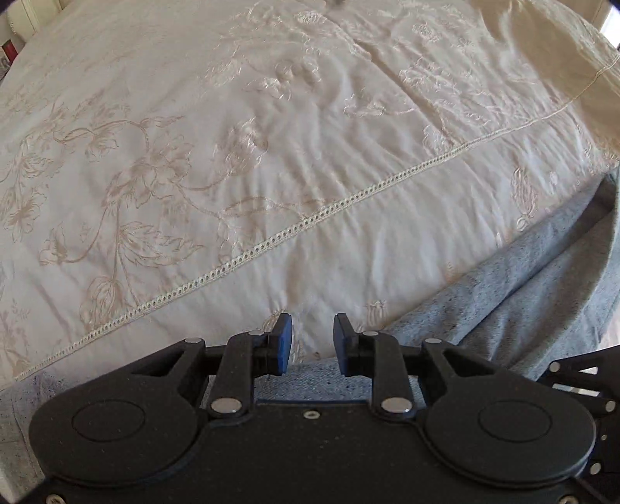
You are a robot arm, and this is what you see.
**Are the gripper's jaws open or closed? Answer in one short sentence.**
The gripper's jaws are open.

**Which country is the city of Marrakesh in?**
Morocco

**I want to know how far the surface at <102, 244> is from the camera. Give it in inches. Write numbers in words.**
eight inches

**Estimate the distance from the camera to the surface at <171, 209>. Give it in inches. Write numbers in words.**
eight inches

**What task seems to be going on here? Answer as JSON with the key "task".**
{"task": "straightening or making a bed"}

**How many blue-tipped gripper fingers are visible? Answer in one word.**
Two

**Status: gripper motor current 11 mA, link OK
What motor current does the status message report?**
11 mA

